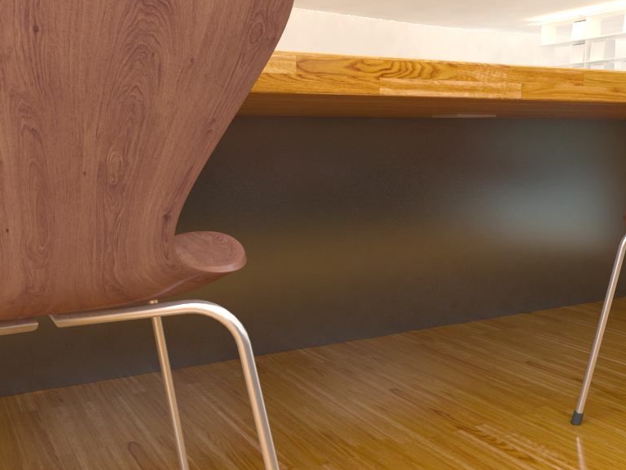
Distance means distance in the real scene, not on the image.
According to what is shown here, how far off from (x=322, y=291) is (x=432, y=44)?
10936 mm

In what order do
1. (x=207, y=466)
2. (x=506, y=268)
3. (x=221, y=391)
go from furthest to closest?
(x=506, y=268) > (x=221, y=391) > (x=207, y=466)

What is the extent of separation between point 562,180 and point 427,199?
1.61ft

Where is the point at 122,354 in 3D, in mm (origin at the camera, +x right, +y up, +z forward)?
(-409, -256, 1550)

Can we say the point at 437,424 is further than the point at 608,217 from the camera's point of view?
No

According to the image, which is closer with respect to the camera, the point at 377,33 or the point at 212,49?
the point at 212,49

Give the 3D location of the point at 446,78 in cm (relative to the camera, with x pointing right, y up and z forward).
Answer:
(18, 21, 98)

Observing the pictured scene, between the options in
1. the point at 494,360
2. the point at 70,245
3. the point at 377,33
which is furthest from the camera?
the point at 377,33

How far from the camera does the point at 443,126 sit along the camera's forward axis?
1887 millimetres

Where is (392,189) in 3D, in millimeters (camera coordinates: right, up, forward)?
(201, 115, 1834)

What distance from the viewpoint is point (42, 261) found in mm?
543

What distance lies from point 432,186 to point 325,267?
0.37m

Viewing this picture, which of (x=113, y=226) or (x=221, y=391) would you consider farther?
(x=221, y=391)

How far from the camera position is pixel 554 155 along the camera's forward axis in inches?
82.2

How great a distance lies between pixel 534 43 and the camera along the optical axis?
1307 cm

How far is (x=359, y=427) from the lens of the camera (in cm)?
127

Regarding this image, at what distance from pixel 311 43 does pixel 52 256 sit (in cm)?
1082

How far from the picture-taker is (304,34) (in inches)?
429

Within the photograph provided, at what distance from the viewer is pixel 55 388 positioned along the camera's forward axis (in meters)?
1.49

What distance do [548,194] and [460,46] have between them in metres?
10.8

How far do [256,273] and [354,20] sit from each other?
1021 centimetres

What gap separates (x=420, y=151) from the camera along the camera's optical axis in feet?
6.11

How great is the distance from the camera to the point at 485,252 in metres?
2.00
